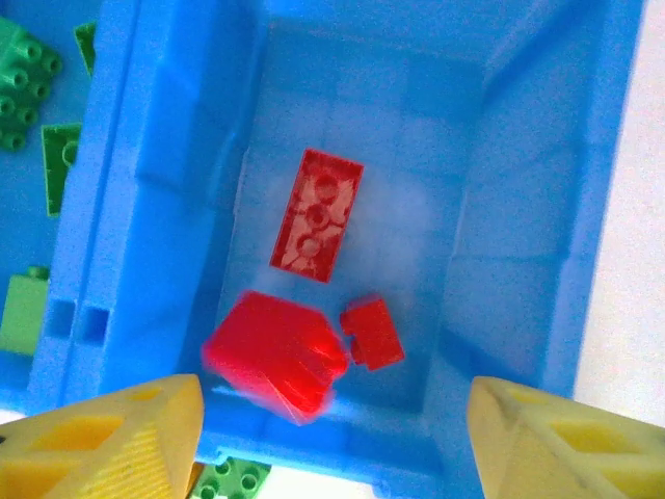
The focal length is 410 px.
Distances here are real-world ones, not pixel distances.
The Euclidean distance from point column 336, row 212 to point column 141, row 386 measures 135 millimeters.
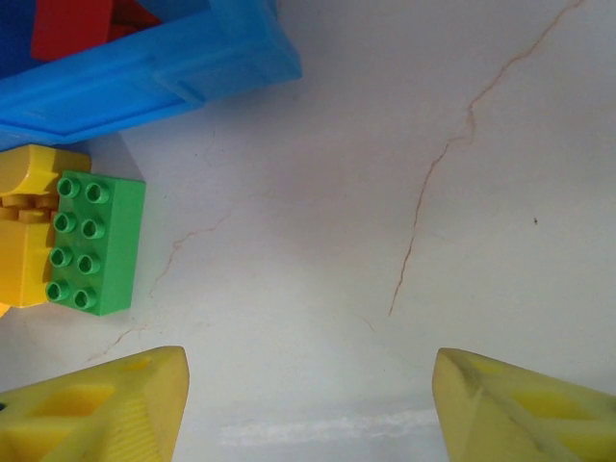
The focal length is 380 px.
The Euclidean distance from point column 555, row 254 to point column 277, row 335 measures 115 millimeters.
